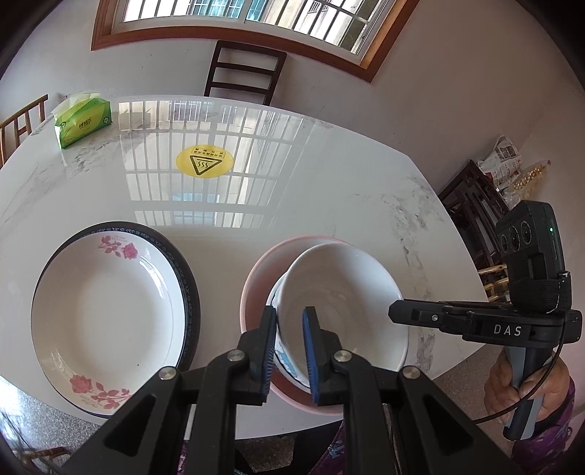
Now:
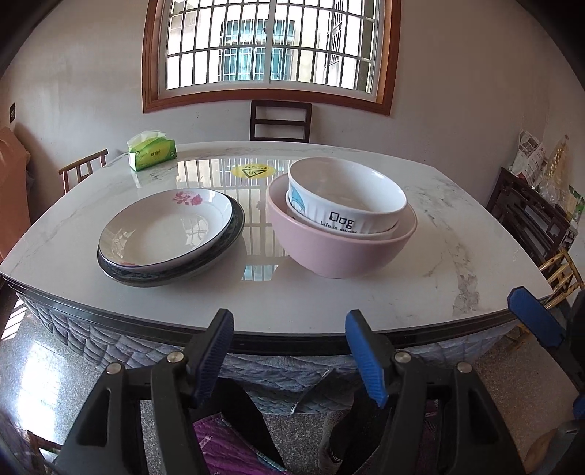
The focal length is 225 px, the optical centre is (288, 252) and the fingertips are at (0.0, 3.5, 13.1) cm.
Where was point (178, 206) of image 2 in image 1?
[108, 259]
